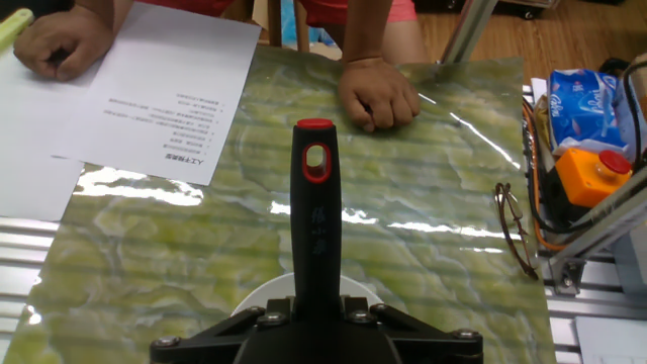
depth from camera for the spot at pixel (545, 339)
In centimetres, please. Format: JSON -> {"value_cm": 54.2}
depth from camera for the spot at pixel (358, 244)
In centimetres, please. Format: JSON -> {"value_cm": 58.1}
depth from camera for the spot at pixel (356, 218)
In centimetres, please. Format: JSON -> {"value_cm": 59.9}
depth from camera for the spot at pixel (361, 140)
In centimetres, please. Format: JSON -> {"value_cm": 66.5}
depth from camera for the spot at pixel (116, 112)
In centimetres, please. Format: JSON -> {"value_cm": 64.7}
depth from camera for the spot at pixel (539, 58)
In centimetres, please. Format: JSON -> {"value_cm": 204.2}
